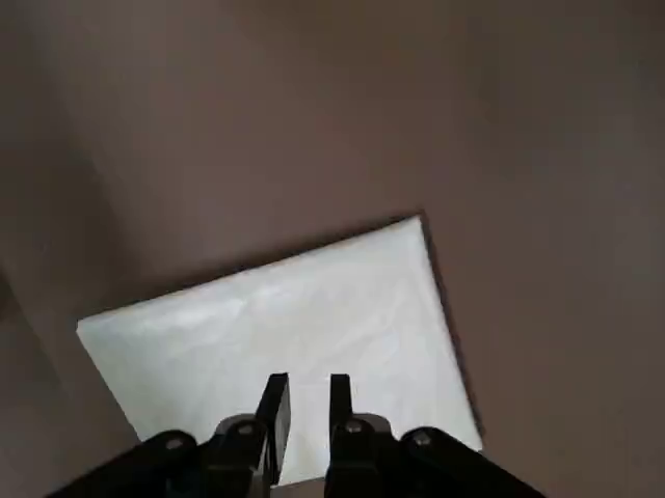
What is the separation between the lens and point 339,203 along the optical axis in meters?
0.379

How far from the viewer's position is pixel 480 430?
0.415m

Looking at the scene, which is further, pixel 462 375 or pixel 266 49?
pixel 462 375

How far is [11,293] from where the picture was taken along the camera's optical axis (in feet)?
1.444

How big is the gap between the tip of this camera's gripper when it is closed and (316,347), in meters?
0.254

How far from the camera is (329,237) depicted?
387mm

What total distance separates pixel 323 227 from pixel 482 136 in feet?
0.539

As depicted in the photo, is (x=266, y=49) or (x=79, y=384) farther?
(x=79, y=384)

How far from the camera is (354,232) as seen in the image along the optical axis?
0.384 metres

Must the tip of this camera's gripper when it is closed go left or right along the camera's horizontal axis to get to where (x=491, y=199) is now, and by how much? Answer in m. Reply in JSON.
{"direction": "right", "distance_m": 0.151}

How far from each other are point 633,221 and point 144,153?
455 mm

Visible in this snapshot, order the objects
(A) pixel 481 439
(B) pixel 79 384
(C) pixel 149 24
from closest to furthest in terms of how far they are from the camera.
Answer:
(C) pixel 149 24 < (A) pixel 481 439 < (B) pixel 79 384

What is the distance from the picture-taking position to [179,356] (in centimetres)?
42.3

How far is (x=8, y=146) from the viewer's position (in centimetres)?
40.3

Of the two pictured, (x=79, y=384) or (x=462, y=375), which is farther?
(x=79, y=384)

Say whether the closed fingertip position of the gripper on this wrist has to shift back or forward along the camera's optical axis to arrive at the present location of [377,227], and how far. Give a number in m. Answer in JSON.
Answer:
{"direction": "forward", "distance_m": 0.224}

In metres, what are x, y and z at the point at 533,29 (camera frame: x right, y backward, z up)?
(0.165, -0.329, 0.183)

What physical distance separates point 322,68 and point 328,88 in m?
0.017

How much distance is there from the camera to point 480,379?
40.2 cm

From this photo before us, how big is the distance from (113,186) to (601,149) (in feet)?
1.489

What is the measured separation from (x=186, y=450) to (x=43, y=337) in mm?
450

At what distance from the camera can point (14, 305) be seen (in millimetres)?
443

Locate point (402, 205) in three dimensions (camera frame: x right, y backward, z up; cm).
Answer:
(6.4, -37.3, 4.2)

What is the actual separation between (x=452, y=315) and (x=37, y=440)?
509mm

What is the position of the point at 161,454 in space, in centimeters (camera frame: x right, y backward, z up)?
(-4.3, -9.8, -5.0)

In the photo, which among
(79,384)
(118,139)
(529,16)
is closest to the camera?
(529,16)

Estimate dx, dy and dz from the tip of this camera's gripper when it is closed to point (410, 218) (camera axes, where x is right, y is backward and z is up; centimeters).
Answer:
(8.0, -21.8, 8.5)
